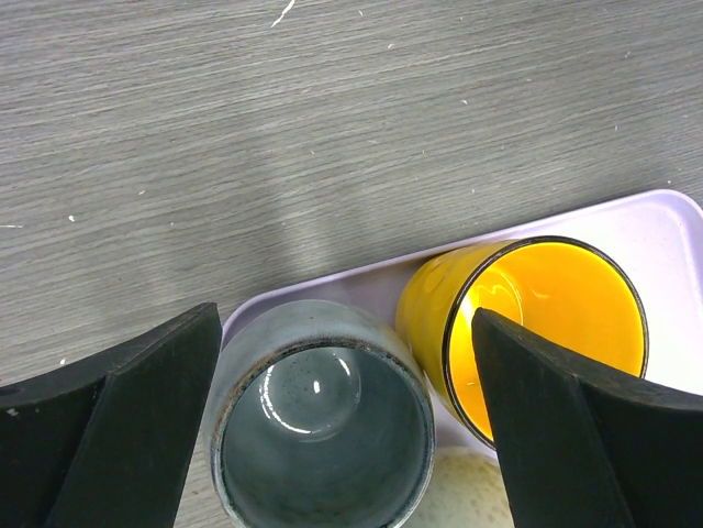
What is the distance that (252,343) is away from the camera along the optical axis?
161 mm

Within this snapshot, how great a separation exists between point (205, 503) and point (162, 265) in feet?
0.421

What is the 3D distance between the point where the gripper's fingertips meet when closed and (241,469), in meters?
0.078

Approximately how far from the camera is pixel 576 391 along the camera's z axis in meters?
0.082

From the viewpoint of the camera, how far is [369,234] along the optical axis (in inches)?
9.58

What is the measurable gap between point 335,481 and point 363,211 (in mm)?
138

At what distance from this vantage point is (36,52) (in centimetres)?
21.5

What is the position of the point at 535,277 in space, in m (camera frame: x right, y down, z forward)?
(0.093, 0.006, 0.217)

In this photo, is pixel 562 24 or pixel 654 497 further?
pixel 562 24

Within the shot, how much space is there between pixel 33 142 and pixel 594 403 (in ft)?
0.855

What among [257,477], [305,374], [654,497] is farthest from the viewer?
[305,374]

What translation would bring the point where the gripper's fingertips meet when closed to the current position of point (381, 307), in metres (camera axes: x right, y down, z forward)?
(0.019, 0.006, 0.091)

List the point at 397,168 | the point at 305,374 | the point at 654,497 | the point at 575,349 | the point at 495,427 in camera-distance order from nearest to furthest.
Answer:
1. the point at 654,497
2. the point at 495,427
3. the point at 575,349
4. the point at 305,374
5. the point at 397,168

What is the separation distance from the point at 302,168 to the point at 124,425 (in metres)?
0.174

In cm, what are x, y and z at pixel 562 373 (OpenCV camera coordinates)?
(4.3, 2.2, 8.7)

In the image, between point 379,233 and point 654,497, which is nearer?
point 654,497

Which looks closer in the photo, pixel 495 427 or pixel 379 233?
pixel 495 427

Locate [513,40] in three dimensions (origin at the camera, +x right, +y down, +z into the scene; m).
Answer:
(0.098, -0.137, 0.259)

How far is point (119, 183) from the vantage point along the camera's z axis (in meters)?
0.221

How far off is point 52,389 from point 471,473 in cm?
17.6

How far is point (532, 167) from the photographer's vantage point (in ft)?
0.855

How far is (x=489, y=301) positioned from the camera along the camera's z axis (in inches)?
9.66

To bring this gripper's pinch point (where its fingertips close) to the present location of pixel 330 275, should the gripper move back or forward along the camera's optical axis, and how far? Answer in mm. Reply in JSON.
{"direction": "forward", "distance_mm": 78}

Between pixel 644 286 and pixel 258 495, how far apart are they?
0.842 ft

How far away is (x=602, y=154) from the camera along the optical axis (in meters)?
0.269

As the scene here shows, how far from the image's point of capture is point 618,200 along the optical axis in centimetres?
25.6

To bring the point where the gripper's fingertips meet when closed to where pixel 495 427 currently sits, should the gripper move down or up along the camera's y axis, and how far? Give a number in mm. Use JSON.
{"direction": "down", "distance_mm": 30}
